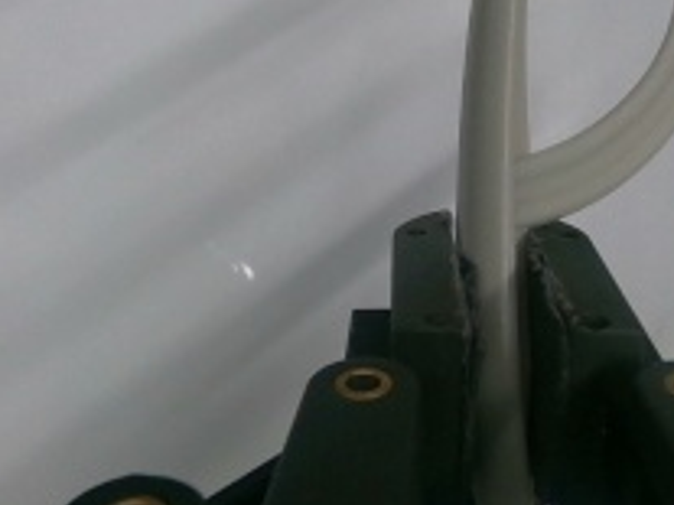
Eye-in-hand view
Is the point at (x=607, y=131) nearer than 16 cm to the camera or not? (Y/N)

Y

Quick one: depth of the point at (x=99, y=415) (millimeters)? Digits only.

179

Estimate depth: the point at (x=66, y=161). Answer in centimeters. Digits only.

20.6

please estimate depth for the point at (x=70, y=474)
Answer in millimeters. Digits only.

175

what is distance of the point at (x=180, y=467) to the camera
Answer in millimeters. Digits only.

174

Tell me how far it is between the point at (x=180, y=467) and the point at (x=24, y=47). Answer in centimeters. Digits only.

13.4

